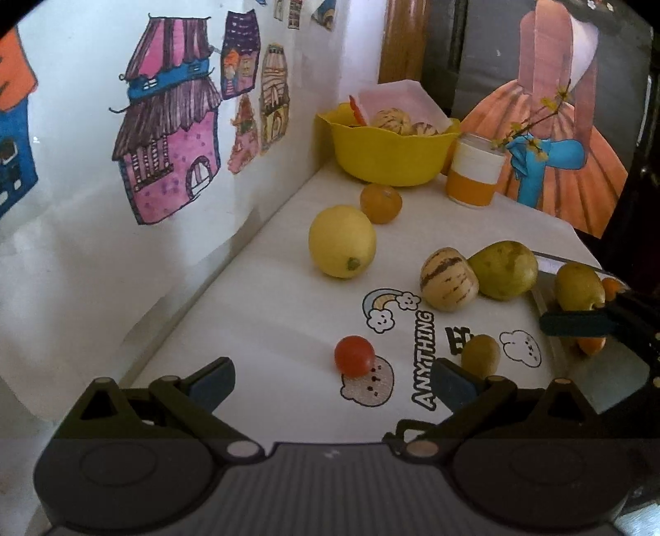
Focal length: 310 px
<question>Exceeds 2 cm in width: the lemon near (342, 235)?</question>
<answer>Yes.</answer>
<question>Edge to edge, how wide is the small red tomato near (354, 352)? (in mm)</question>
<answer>23 mm.</answer>
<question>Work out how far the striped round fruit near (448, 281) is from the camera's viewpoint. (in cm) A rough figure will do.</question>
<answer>20 cm.</answer>
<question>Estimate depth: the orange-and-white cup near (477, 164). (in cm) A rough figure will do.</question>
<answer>37 cm.</answer>
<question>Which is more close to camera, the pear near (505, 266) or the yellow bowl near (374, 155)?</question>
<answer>The pear.</answer>
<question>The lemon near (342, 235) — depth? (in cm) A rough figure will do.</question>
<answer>22 cm.</answer>
